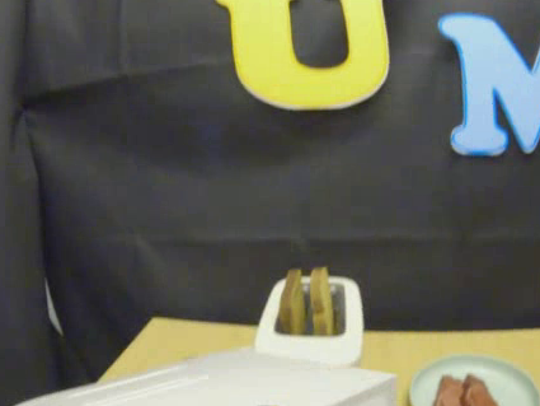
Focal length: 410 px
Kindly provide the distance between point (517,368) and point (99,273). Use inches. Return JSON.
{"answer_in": 36.0}
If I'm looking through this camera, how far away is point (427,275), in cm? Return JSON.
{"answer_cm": 78.6}
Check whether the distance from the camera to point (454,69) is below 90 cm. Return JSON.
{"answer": true}
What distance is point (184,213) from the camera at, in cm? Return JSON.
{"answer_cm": 83.7}
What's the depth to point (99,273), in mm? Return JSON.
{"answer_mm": 892}
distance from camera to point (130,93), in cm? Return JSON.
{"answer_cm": 80.8}
